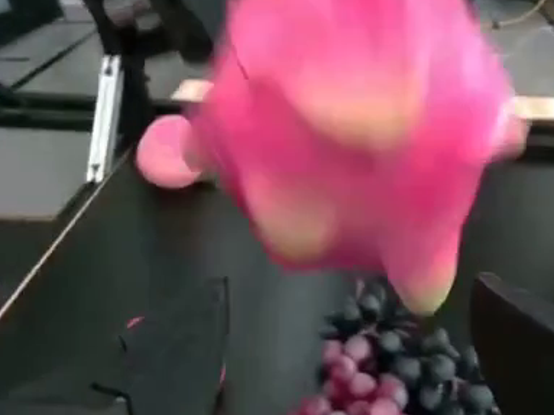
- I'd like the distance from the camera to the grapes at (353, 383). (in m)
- Looks like 0.290 meters.
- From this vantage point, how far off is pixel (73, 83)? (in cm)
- About 298.0 centimeters from the camera.
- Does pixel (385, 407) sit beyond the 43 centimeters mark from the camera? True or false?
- false
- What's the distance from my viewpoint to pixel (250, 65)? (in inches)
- Estimated at 4.0 inches.
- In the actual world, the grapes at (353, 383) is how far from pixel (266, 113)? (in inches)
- 9.3 inches
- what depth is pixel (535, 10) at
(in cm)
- 351.6 centimeters or so.
